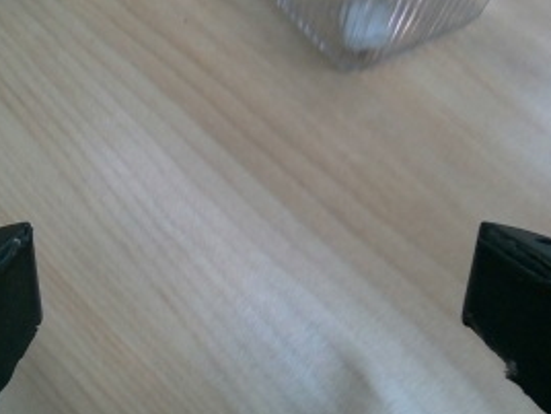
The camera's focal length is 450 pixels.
[request] How far does the camera sit from pixel 126,171?
A) 0.738m
B) 0.351m
C) 0.167m
[reply] C
[request] Find the distance between pixel 190,149 and the camera.
A) 0.175m
B) 0.255m
[reply] A
[request] Pixel 7,332 vs pixel 332,326: is the first one farther from the camera?
A) Yes
B) No
[reply] B
[request] How much distance separates the camera from pixel 262,54?
A) 0.031m
B) 0.058m
C) 0.108m
D) 0.202m
[reply] D
[request] Say the depth of pixel 144,373.
A) 0.023m
B) 0.134m
C) 0.075m
D) 0.042m
[reply] B
[request] Say the depth of pixel 292,287.
A) 0.152m
B) 0.074m
[reply] A
